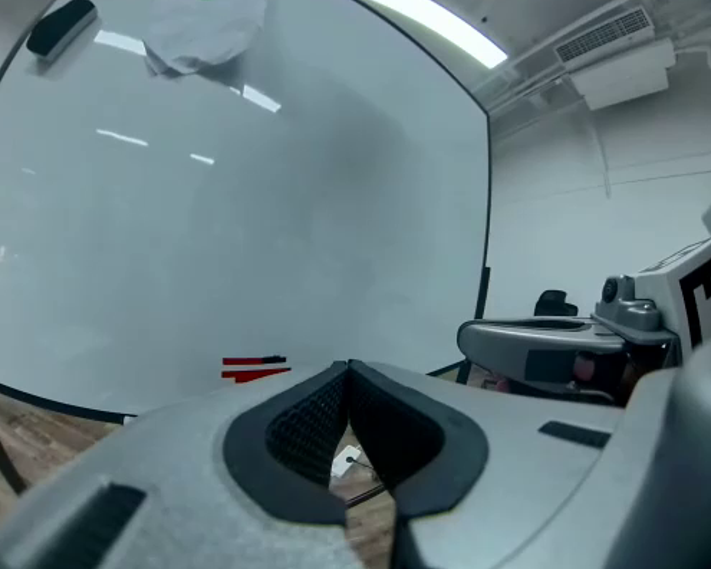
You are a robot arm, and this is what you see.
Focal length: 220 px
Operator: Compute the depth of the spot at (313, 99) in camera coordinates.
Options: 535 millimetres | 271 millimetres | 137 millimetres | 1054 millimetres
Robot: 271 millimetres
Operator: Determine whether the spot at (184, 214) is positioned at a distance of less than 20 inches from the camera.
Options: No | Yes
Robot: Yes
